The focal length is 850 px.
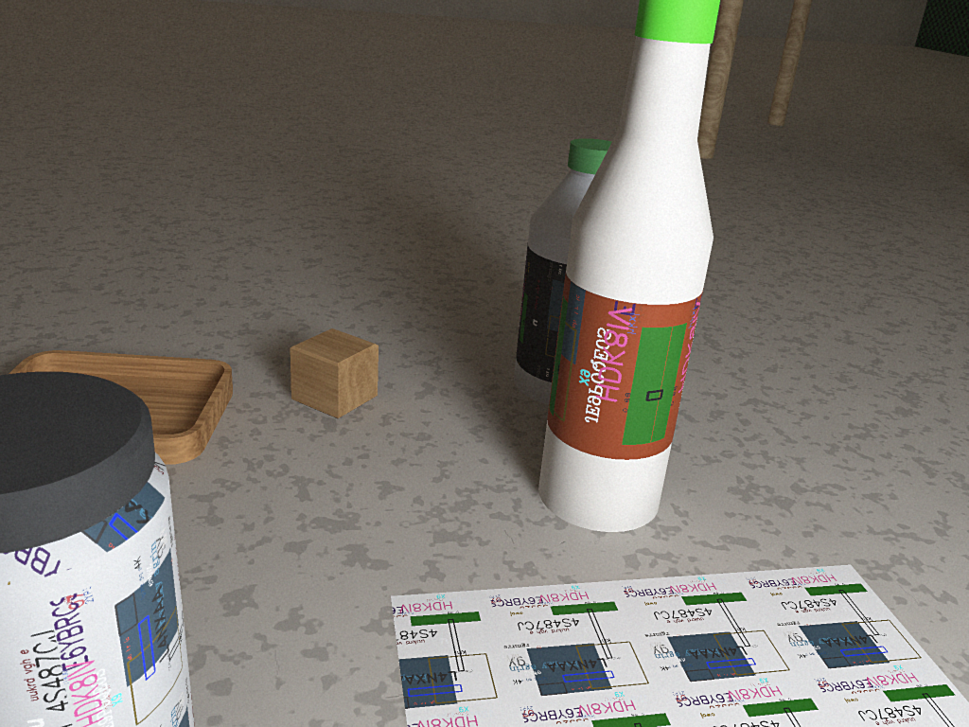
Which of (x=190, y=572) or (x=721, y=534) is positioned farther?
(x=721, y=534)

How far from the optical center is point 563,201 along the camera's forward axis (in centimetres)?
46.6

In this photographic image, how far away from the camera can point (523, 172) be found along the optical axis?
101.9 centimetres

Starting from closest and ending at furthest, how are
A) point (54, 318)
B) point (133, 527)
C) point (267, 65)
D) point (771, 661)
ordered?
point (133, 527) < point (771, 661) < point (54, 318) < point (267, 65)

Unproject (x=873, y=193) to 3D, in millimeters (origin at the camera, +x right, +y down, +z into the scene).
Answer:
(485, -212, 1062)

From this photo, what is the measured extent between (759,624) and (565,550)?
0.087 m

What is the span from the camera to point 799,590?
37.1cm

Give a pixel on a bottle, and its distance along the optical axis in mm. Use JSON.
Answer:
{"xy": [633, 286], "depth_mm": 345}

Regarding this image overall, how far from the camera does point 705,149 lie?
116.8 cm

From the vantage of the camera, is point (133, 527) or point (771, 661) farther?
point (771, 661)

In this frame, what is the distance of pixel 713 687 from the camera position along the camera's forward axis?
0.317 m

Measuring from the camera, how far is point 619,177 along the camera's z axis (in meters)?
0.340

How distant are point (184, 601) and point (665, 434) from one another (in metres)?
0.215

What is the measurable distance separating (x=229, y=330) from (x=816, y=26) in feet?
11.150

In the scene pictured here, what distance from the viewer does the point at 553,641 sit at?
0.332 m

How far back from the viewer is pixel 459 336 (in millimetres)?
583

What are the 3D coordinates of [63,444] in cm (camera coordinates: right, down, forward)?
(-9.7, 1.9, 19.6)

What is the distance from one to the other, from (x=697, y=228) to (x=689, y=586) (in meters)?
0.152
